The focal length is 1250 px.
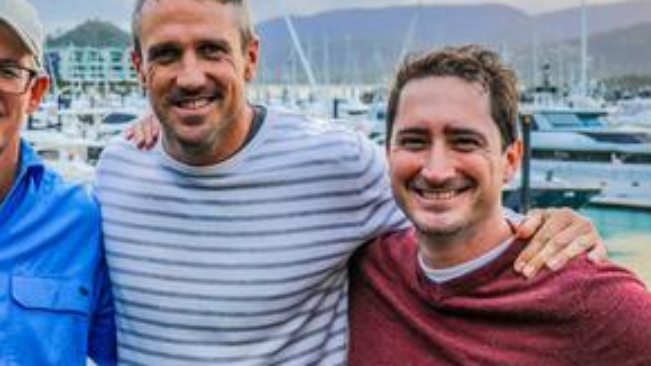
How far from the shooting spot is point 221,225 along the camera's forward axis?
231 centimetres

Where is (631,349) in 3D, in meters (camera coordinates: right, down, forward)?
(0.45, 0.24, 1.83)

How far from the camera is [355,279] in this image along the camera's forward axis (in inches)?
88.9

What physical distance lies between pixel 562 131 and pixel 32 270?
33.8m

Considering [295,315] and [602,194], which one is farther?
[602,194]

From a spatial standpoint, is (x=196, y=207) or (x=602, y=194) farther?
(x=602, y=194)

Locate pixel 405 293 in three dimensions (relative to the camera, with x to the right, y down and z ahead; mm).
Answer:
(133, 184, 2091)

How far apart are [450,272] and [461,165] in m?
0.17

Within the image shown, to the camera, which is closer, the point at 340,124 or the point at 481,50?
the point at 481,50

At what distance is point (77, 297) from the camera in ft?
7.16

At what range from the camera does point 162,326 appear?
2291mm

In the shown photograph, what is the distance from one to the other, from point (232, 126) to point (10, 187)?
41 cm

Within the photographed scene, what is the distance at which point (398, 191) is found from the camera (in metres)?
2.05

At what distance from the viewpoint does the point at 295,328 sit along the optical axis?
2281mm

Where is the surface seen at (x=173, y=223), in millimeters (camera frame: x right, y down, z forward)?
(-281, 75, 2315)

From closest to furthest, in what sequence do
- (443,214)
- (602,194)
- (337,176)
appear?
(443,214) → (337,176) → (602,194)

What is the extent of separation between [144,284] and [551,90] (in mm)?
60195

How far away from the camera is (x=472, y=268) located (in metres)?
1.97

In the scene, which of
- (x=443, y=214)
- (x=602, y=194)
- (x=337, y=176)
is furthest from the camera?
(x=602, y=194)

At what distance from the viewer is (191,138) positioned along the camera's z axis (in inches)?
88.6

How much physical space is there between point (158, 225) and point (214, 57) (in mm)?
328

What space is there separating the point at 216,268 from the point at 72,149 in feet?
79.0

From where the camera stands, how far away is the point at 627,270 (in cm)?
193
